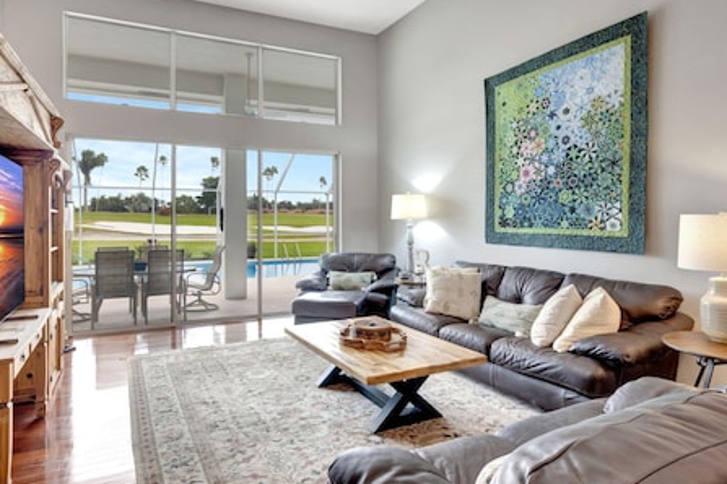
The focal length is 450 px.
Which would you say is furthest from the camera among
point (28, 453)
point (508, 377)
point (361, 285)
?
point (361, 285)

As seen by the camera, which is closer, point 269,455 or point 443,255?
point 269,455

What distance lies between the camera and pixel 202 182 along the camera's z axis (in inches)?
217

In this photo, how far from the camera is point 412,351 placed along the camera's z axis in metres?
2.91

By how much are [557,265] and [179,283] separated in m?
4.15

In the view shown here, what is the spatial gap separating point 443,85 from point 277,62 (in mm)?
2255

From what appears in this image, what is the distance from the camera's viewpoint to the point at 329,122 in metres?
6.35

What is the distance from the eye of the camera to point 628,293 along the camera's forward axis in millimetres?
3282

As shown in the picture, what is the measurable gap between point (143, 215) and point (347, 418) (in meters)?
3.67

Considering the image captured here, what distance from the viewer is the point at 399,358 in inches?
109

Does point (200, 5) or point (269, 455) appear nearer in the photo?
point (269, 455)

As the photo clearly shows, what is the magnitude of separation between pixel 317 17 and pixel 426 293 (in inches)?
157

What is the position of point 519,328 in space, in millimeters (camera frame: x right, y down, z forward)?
(1158, 653, 3541)

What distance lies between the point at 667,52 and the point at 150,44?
201 inches

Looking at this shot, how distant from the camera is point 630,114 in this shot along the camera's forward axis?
3.47m

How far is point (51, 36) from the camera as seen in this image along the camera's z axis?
178 inches

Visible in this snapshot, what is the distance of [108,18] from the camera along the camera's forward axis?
4815 millimetres

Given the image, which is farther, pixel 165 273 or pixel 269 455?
pixel 165 273

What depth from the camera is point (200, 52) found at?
544 cm

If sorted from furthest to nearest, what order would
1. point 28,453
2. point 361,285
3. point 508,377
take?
point 361,285 → point 508,377 → point 28,453

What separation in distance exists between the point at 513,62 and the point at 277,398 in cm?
370

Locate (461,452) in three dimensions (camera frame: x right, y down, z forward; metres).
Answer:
(0.34, 0.76, 1.68)

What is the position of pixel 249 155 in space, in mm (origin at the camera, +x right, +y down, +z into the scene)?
(-1516, -1149, 5777)
